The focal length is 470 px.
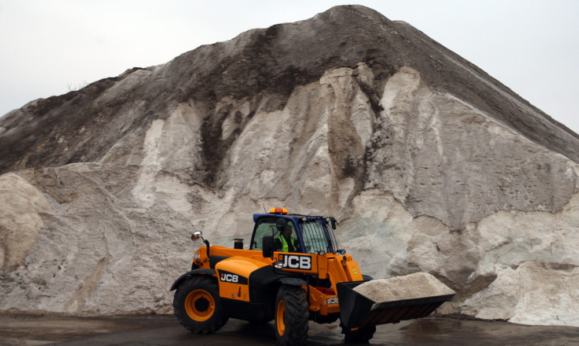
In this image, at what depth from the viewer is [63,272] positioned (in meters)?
11.3

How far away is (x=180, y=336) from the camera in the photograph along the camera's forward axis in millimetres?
7914

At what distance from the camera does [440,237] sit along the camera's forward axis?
436 inches

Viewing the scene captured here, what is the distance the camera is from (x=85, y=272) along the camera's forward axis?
11.3 metres

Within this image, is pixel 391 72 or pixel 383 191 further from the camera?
pixel 391 72

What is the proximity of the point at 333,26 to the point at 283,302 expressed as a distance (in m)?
14.2

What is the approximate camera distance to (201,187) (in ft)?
45.4

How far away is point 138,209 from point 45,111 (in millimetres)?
10791

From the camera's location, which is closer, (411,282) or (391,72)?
(411,282)

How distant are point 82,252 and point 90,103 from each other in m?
10.3

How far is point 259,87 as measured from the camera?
17.2m

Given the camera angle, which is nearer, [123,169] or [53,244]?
[53,244]

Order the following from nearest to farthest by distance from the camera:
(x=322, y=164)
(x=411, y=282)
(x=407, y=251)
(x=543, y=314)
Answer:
(x=411, y=282) < (x=543, y=314) < (x=407, y=251) < (x=322, y=164)

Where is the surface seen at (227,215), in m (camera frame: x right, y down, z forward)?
(-1.72, 1.19, 13.19)

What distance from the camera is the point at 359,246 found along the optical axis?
11453 mm

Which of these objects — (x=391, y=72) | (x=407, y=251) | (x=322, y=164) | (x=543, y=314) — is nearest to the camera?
(x=543, y=314)

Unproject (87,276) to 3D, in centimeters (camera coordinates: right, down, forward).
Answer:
(-480, 246, 1120)

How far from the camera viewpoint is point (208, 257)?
9.05 m

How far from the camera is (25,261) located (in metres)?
11.4

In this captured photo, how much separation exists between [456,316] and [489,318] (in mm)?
637

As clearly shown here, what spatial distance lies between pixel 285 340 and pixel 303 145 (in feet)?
27.7

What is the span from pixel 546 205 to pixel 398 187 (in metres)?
3.41

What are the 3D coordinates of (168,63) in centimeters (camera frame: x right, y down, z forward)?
(-536, -485, 2089)
